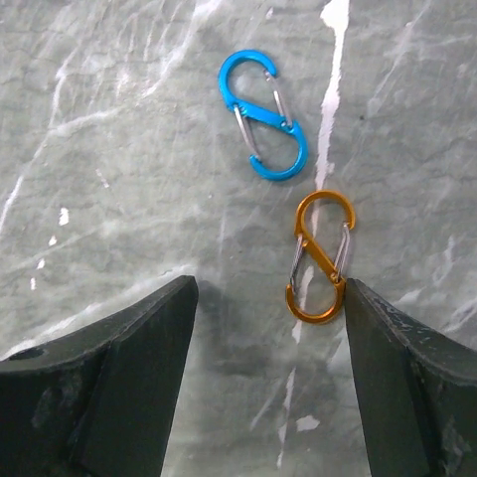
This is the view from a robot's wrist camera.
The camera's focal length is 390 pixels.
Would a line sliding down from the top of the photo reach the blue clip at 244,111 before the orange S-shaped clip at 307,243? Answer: Yes
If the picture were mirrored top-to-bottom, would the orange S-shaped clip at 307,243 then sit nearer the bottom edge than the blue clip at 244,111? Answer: No
